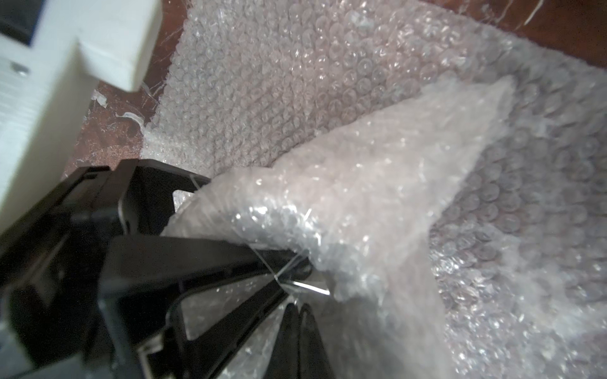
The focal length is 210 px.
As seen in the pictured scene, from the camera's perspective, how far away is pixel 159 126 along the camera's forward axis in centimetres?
21.1

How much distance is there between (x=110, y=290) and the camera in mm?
50

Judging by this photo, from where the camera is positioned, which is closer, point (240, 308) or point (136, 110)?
point (240, 308)

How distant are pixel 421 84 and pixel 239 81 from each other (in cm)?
13.4

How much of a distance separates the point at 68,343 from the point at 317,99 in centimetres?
15.7

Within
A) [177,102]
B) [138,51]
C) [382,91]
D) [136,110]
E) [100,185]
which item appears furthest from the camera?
[136,110]

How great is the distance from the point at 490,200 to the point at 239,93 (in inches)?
7.31

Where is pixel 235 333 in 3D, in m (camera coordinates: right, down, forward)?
(-0.025, 0.055, 0.088)

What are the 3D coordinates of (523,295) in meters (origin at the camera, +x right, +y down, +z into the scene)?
(0.130, 0.056, 0.121)

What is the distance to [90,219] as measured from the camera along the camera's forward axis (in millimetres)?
74

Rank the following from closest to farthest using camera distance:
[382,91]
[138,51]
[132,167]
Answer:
[138,51], [132,167], [382,91]

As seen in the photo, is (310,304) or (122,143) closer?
(310,304)

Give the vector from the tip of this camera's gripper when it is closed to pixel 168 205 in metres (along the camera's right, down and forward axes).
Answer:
(-0.079, -0.042, 0.035)

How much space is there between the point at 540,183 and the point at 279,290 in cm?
14.8

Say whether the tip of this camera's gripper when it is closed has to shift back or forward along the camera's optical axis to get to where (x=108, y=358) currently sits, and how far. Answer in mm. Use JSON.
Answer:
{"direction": "back", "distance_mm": 40}

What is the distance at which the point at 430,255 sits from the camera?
0.136 m

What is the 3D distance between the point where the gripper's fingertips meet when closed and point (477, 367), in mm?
129

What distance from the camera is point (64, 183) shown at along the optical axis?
92mm

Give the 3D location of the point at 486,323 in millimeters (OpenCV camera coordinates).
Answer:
(115, 75, 129)

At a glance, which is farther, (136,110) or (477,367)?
(136,110)

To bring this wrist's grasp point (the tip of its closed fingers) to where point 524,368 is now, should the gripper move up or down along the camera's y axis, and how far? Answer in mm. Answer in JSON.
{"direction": "down", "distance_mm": 46}

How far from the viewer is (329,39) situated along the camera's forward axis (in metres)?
0.147

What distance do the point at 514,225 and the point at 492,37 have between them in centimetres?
9.8

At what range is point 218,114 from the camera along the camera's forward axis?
0.605 ft

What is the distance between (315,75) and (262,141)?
6.0 cm

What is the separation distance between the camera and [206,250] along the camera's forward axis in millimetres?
72

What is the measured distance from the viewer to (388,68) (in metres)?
0.136
